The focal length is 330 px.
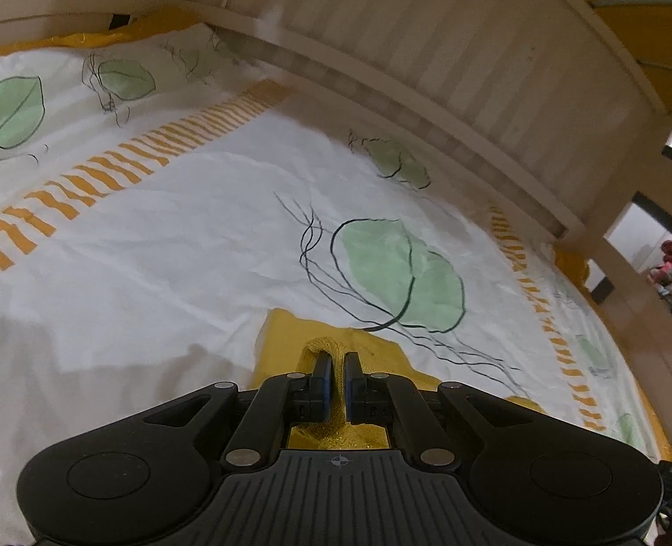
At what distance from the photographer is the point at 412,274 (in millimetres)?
494

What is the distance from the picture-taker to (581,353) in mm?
636

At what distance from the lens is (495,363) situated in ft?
1.325

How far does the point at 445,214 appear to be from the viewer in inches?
31.90

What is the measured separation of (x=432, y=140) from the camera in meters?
1.095

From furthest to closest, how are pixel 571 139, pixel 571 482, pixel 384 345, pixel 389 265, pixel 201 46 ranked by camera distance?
pixel 571 139
pixel 201 46
pixel 389 265
pixel 384 345
pixel 571 482

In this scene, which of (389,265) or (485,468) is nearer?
(485,468)

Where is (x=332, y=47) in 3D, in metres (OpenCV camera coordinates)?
(-0.012, -0.771, 0.933)

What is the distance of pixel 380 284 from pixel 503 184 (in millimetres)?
998

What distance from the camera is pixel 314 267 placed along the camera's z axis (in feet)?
1.320

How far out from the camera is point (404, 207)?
2.294ft

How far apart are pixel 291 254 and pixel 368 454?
34.7cm

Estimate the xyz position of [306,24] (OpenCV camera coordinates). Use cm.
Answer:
(-10.1, -85.1, 88.7)

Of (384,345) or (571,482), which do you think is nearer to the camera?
(571,482)

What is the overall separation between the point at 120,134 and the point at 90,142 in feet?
0.209

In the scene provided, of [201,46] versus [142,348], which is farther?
[201,46]

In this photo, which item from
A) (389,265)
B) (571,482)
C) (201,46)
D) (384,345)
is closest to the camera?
(571,482)

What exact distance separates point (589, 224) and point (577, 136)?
395 millimetres

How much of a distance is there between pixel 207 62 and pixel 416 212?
67.3cm

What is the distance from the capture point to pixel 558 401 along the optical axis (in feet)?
1.360

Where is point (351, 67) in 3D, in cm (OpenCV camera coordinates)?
(4.9, -68.4, 94.3)

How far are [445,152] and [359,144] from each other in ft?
1.402

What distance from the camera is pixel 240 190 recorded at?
1.451 feet
